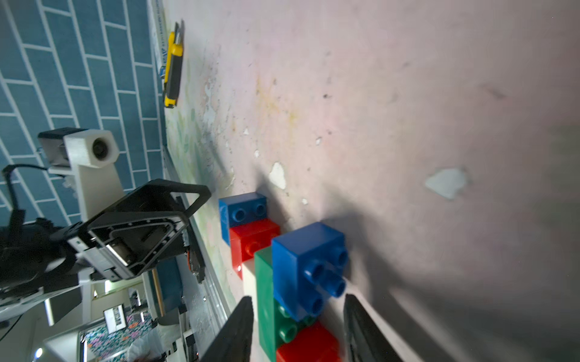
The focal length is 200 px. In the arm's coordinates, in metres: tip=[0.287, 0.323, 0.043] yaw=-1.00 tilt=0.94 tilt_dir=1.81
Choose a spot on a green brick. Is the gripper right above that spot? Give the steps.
Green brick: pixel (264, 297)
Spot straight below the gripper: (293, 302)
Offset right in the picture ≈ -0.024 m
Offset up in the picture ≈ -0.012 m (measured in the arm's xy plane; from this camera angle, the point appears above the landing spot)
Picture right, in the arm's axes = (cos(yaw), sin(yaw)) = (cos(-1.00), sin(-1.00)) = (0.540, -0.841)
Picture up, in the arm's axes = (-sin(yaw), cos(yaw)) = (0.841, 0.540)
Move = offset right × picture right + offset up × picture up = -0.024 × (0.540, -0.841) + (-0.012) × (0.841, 0.540) = (-0.023, 0.014) m
Target = tip + move = (0.287, 0.323) + (-0.023, 0.014) = (0.264, 0.337) m
Distance to move = √((-0.023)² + 0.014²) = 0.027 m
Lined up (within 0.02 m)? 0.027 ≥ 0.02, so no
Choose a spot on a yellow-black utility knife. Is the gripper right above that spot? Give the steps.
Yellow-black utility knife: pixel (173, 69)
Spot straight below the gripper: (293, 302)
Offset right in the picture ≈ -0.304 m
Offset up in the picture ≈ 0.168 m
Picture right, in the arm's axes = (cos(yaw), sin(yaw)) = (cos(-1.00), sin(-1.00)) = (0.540, -0.841)
Picture up, in the arm's axes = (-sin(yaw), cos(yaw)) = (0.841, 0.540)
Move = offset right × picture right + offset up × picture up = -0.304 × (0.540, -0.841) + 0.168 × (0.841, 0.540) = (-0.023, 0.346) m
Target = tip + move = (0.287, 0.323) + (-0.023, 0.346) = (0.264, 0.669) m
Distance to move = √((-0.023)² + 0.346²) = 0.347 m
Lined up (within 0.02 m)? 0.347 ≥ 0.02, so no
